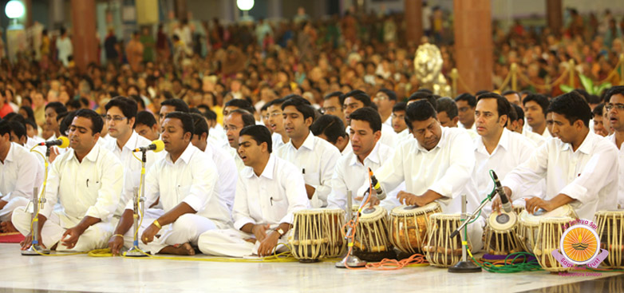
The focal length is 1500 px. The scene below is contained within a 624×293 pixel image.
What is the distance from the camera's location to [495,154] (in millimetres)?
12979

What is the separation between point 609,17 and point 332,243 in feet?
88.5

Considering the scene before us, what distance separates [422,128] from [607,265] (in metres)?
1.97

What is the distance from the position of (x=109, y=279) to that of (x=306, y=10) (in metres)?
46.5

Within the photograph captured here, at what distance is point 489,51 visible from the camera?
24907mm

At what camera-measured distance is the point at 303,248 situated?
11.5 metres

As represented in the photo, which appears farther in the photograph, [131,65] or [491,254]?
[131,65]

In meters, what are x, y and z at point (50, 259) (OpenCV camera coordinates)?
(-2.19, 0.95, 12.59)

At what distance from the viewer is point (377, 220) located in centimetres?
1131

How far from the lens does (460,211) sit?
12.2 metres

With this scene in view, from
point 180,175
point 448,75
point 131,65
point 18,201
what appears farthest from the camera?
point 131,65

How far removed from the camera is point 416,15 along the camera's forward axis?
135 feet

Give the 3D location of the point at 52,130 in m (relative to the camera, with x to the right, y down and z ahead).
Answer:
(-3.30, -0.20, 19.08)

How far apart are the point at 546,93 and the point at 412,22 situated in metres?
14.8

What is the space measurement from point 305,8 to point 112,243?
4463 cm

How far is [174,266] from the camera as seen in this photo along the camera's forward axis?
1170cm

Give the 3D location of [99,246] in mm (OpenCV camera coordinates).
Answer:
(-1879, 881, 13248)

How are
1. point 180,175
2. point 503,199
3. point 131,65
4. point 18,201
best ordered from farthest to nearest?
point 131,65 > point 18,201 > point 180,175 > point 503,199

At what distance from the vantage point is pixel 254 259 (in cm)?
1204

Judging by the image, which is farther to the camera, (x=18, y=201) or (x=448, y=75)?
(x=448, y=75)

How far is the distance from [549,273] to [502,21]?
3747 cm

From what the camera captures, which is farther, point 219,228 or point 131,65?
point 131,65

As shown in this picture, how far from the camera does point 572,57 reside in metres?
29.2
